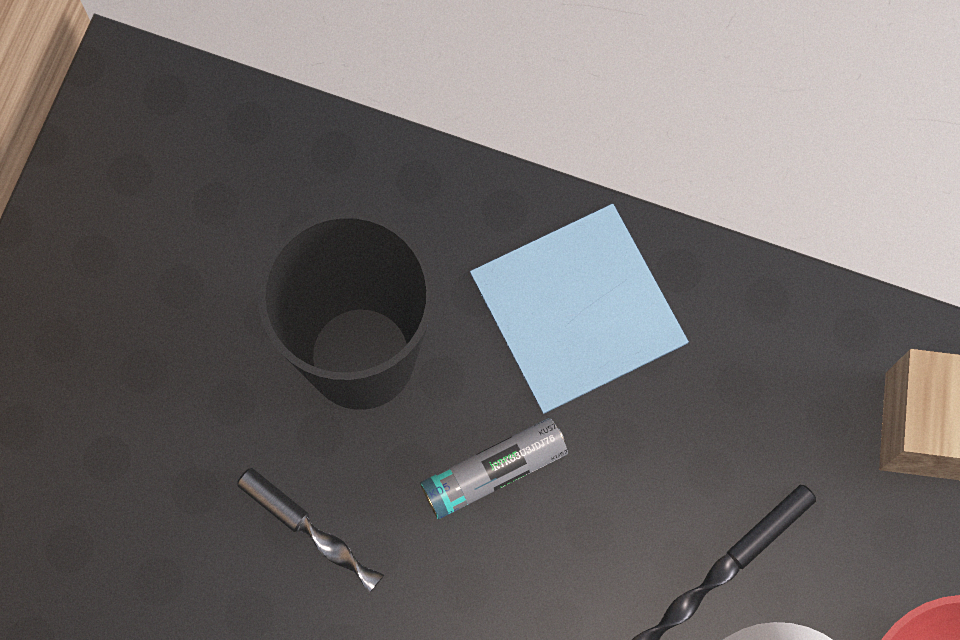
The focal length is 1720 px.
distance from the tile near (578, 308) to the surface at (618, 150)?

38 inches

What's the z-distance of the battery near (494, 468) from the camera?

30 inches

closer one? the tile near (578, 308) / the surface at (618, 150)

The tile near (578, 308)

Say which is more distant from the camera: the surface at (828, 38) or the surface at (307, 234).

The surface at (828, 38)

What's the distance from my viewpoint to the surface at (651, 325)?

31 inches

